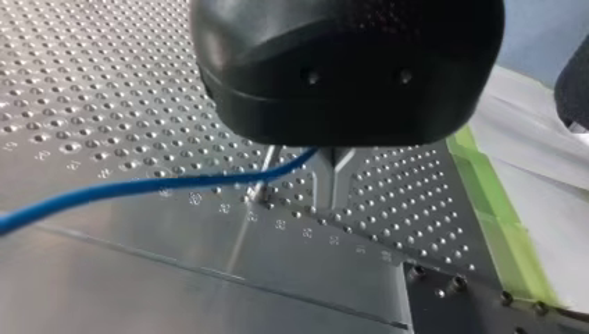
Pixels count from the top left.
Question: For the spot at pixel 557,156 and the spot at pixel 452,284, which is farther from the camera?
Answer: the spot at pixel 557,156

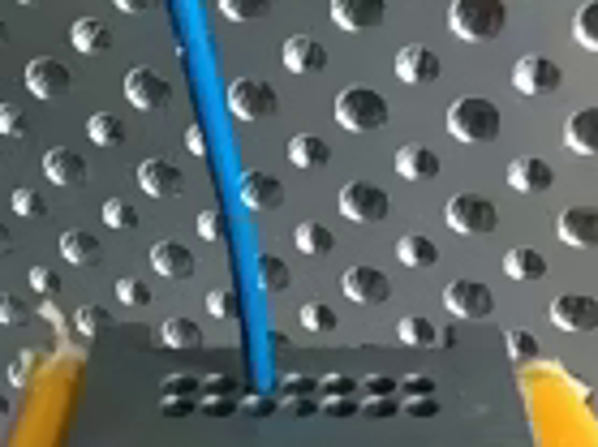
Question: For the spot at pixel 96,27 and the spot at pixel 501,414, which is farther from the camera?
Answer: the spot at pixel 96,27

